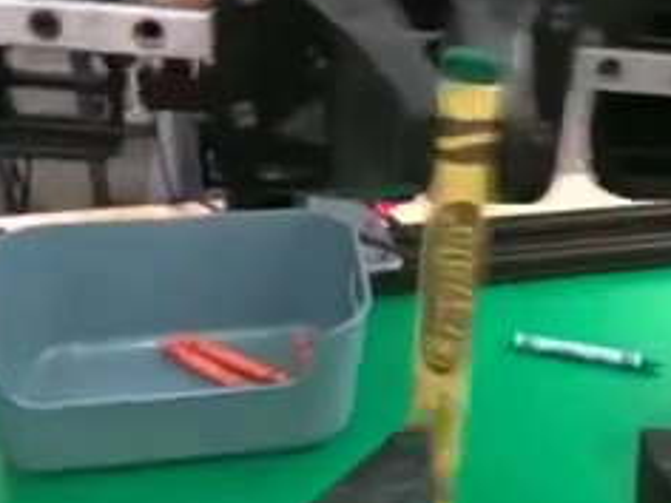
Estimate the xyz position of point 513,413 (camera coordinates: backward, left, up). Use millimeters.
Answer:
(-503, -99, -90)

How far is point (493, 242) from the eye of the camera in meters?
0.68

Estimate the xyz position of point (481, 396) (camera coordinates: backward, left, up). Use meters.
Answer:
(-0.519, -0.084, -0.083)

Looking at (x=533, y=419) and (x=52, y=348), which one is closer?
(x=533, y=419)

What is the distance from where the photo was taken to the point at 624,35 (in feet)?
0.68

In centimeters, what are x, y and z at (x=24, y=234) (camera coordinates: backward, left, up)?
(-54.0, 16.8, 0.8)

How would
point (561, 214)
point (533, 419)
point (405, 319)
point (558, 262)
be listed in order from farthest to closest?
point (561, 214)
point (558, 262)
point (405, 319)
point (533, 419)

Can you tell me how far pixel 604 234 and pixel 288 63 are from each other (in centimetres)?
55.4

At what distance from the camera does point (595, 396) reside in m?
0.51

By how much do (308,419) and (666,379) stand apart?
217 millimetres

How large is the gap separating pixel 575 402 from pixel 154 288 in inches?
10.05

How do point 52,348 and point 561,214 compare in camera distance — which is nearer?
point 52,348

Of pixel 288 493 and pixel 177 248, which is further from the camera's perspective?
pixel 177 248

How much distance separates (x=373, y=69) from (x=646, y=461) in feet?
0.26

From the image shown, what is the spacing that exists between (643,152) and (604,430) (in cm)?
29.7

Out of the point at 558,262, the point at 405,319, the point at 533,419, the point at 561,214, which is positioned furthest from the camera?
the point at 561,214

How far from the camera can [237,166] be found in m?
0.19

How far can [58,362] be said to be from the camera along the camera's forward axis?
1.837 ft

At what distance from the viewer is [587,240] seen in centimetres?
69.4

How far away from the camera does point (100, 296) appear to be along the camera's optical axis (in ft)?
1.85

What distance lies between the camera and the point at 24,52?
0.21 m

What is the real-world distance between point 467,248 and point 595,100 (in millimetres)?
103

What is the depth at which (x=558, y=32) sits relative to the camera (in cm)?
18.4
